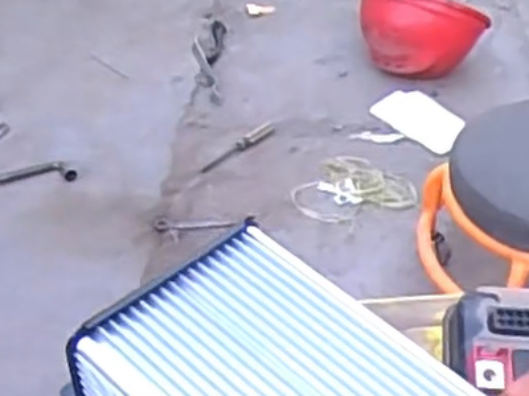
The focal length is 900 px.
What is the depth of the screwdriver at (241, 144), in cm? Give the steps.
Edges: (200, 170), (274, 126)
True size across the view: about 14.7 cm
Size in the image = sqrt((274 - 200)^2 + (170 - 126)^2) = 86 px
Distance from the camera = focal length * true size / size in the image = 900 * 14.7 / 86 = 153.8 cm
